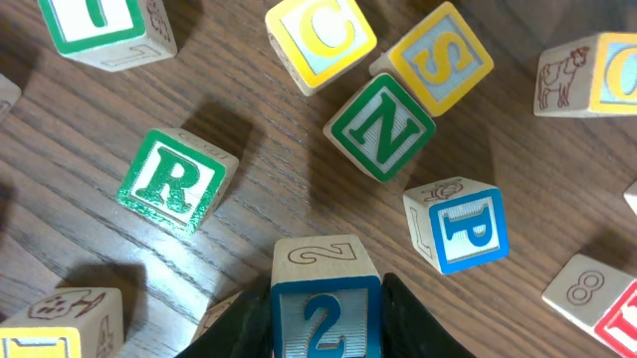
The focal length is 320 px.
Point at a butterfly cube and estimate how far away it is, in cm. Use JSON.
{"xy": [454, 207], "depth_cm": 12.5}
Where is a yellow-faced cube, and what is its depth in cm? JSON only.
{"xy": [587, 69], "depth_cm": 12.5}
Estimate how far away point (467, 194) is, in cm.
12.5
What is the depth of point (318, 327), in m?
0.081
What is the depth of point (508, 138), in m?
0.154
